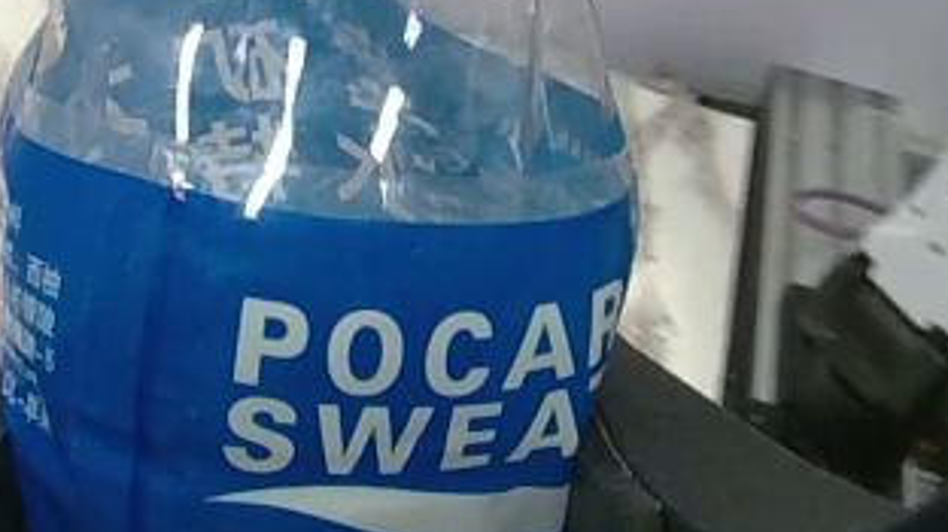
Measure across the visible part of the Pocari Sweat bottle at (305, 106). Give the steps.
Actual span ≈ 4.9 cm
Opposite edges: (4, 106), (615, 106)
Apparent span = 615 - 4 = 611 px
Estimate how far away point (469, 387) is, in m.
0.09
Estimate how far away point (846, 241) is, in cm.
75.6
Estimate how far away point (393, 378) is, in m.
0.08
